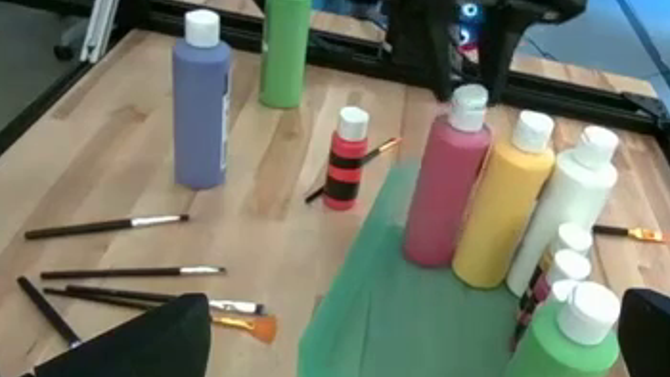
<question>Compute the depth of point column 535, row 265 in camera coordinates. [cm] Round it.</question>
<answer>51</answer>
<question>Camera-to-point column 244, row 131 range in cm? Round it.</question>
<answer>70</answer>
<question>Tell me the distance between the camera and point column 33, row 69. [cm] Round it.</question>
<answer>243</answer>
